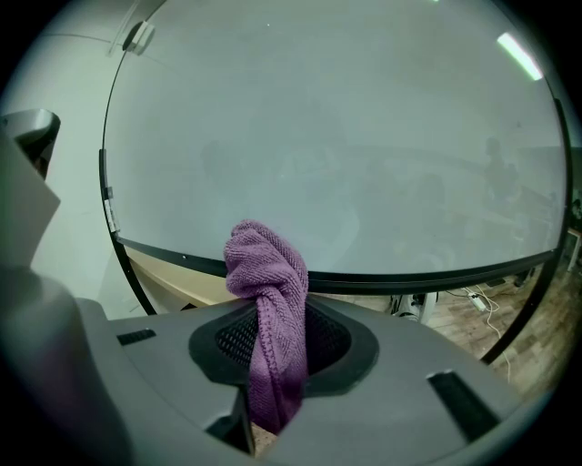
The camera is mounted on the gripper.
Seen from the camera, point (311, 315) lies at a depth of 9.0 centimeters.
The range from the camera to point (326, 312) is 8.2 centimeters.
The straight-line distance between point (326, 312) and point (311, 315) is 1.4 centimeters.
